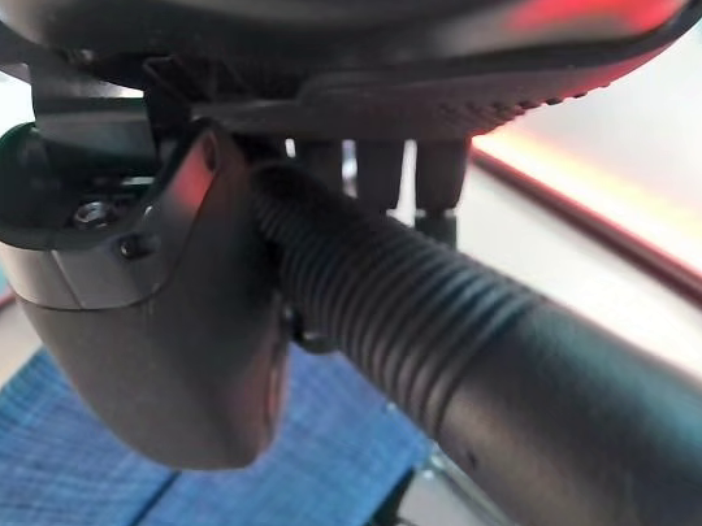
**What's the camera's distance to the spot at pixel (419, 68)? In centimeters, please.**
5.5 cm.

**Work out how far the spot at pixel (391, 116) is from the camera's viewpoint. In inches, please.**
3.0 in.

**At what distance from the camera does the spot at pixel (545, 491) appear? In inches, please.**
2.1 in.

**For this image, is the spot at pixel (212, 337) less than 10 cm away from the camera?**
Yes.

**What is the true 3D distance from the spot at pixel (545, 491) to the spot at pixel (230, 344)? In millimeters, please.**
55 mm.

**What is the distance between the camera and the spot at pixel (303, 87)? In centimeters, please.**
6.3 cm.

